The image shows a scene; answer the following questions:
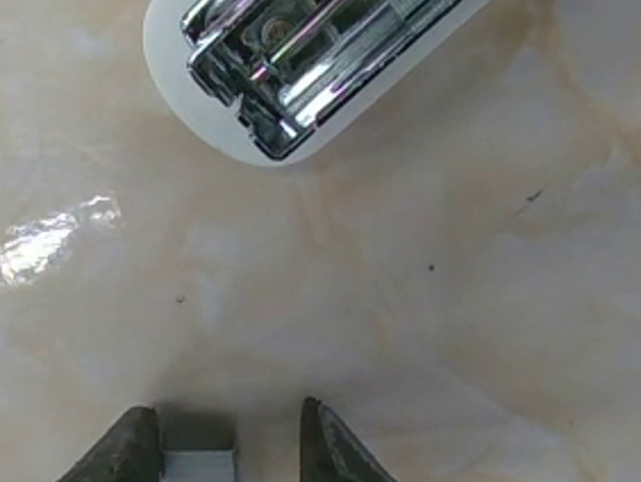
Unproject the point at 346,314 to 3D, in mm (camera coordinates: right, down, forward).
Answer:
(4, 12, 142)

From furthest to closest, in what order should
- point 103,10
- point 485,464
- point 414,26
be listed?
point 485,464 → point 103,10 → point 414,26

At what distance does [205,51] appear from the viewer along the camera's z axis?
10.0 cm

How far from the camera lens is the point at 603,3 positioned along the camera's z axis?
0.408 feet

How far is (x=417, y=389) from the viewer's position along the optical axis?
148mm

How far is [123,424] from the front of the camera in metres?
0.130

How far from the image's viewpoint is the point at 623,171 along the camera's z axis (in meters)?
0.134

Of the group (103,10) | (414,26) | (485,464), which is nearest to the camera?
(414,26)

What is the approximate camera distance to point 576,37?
12.6cm

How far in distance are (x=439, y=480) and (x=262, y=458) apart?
0.031m

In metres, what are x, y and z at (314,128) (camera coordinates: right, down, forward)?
(-0.001, -0.013, 0.103)

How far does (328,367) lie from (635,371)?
0.163ft

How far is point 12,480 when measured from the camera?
152mm

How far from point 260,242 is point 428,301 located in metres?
0.028

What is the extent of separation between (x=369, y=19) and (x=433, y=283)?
5.2 centimetres

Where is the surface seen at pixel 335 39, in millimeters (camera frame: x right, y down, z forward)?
(1, -22, 101)

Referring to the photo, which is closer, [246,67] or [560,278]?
[246,67]

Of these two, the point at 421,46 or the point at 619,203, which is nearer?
the point at 421,46

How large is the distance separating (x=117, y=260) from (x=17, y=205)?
1.7cm

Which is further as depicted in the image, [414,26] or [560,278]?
[560,278]

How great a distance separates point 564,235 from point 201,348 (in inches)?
2.33

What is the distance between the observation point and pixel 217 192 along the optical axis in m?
0.133

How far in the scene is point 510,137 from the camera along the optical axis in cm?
13.1
